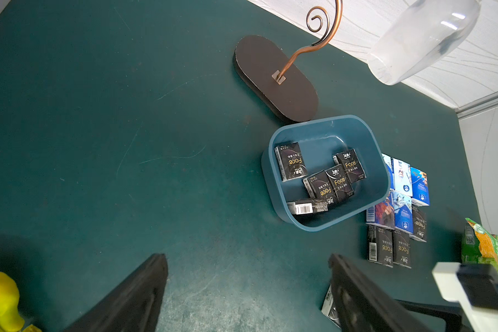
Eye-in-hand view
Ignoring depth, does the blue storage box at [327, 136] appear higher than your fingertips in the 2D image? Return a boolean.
True
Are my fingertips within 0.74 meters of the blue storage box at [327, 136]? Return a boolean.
True
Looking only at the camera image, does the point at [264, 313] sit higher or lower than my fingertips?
Lower
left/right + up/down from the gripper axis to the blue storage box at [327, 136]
Right: 0.170 meters / down: 0.048 meters
